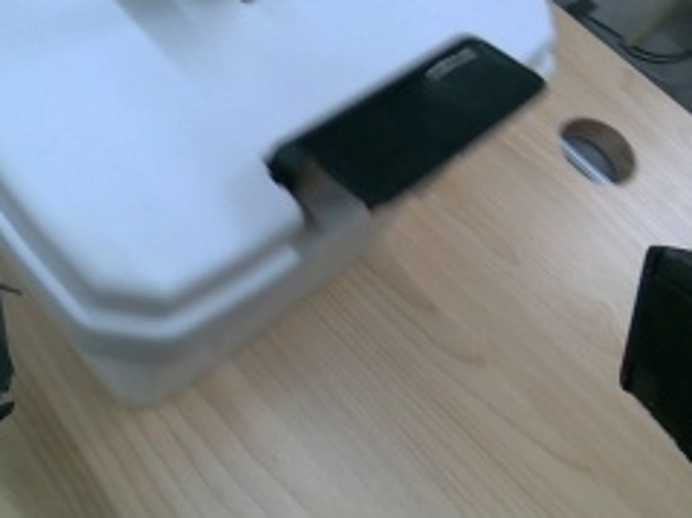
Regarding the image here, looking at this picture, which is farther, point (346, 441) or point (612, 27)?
point (612, 27)

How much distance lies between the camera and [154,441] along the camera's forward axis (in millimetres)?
250

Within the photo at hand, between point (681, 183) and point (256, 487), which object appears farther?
point (681, 183)

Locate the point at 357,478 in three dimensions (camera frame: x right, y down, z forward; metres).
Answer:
(0.004, 0.091, 0.268)

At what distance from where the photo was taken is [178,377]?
0.240m

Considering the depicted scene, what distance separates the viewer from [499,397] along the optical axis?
0.998 ft

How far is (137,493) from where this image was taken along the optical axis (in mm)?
240

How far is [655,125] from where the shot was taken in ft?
1.378

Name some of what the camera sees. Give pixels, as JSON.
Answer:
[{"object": "black side clip", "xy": [409, 114]}]

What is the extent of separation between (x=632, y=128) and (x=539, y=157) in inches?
3.02

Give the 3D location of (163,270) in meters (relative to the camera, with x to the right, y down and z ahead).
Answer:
(-0.046, 0.003, 0.155)

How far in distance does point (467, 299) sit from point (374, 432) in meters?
0.085

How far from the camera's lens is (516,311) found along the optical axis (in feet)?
1.077

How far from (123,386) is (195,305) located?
3.61 inches

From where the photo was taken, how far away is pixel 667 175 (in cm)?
40.3

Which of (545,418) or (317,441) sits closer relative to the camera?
(317,441)

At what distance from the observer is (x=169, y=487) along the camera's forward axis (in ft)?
0.802

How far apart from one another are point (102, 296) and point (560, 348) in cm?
24.2
